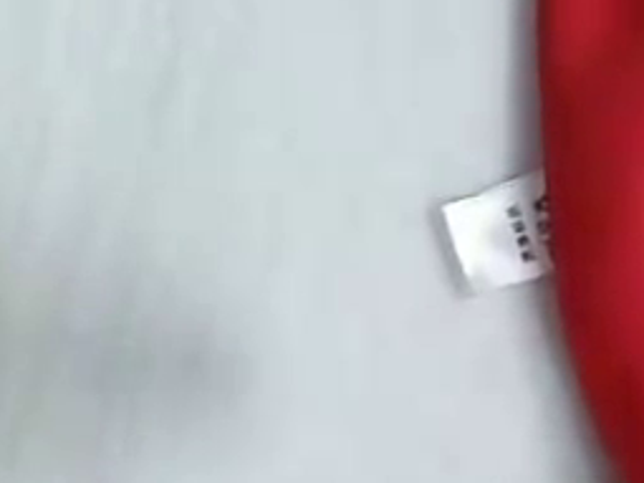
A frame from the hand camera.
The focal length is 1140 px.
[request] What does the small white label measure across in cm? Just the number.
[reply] 1.7
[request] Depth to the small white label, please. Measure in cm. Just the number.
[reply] 17.8
